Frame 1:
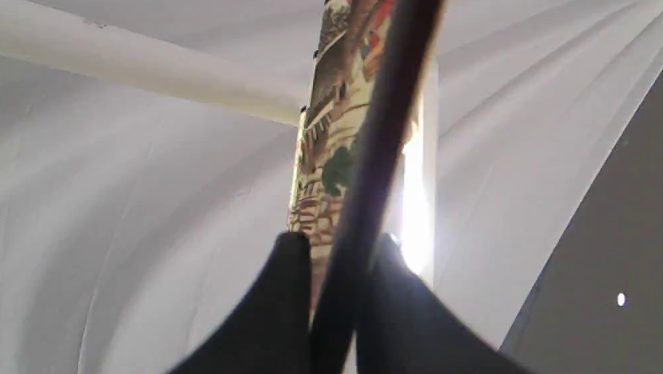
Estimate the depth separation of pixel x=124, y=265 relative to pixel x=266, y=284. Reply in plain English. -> Pixel x=124, y=265 is more remote from the camera than pixel x=266, y=284 by 4 feet.
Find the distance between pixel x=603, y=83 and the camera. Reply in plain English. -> The z-distance from the camera to pixel x=603, y=83 is 5 feet.
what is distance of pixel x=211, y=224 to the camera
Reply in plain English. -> Pixel x=211, y=224 sits 5 feet from the camera.
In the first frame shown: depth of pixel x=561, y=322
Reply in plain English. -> Pixel x=561, y=322 has a depth from the camera of 6 feet.
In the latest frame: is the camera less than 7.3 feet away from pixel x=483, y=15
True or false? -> True
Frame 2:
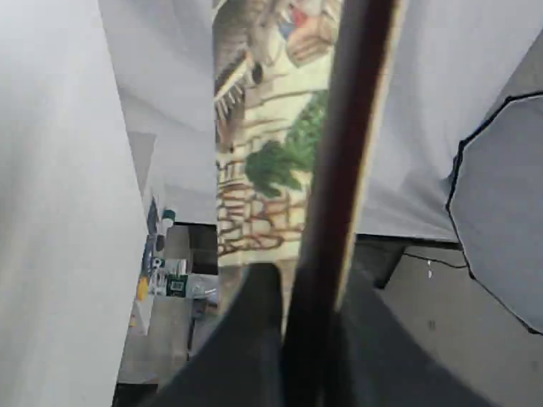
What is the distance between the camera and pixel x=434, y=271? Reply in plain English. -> The range from the camera to pixel x=434, y=271 is 16 feet.
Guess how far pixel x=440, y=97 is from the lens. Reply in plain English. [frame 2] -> Pixel x=440, y=97 is at a depth of 6 feet.
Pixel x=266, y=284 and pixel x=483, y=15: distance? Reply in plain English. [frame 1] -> The Euclidean distance from pixel x=266, y=284 to pixel x=483, y=15 measures 4 feet.
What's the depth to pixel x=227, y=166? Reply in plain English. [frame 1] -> Along the camera's viewing axis, pixel x=227, y=166 is 4 feet out.
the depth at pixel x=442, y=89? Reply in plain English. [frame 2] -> The camera is separated from pixel x=442, y=89 by 6 feet.
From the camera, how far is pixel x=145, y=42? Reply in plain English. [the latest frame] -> From where the picture was taken, pixel x=145, y=42 is about 5 feet away.
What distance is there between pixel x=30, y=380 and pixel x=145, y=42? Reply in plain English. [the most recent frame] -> The Euclidean distance from pixel x=30, y=380 to pixel x=145, y=42 measures 4 feet.
